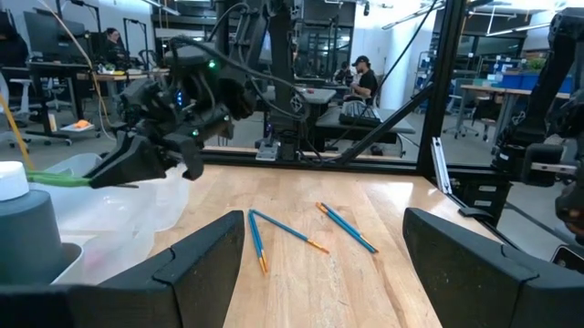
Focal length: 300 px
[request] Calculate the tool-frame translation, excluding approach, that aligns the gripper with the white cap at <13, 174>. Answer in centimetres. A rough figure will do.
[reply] 21 centimetres to the left; 2 centimetres down
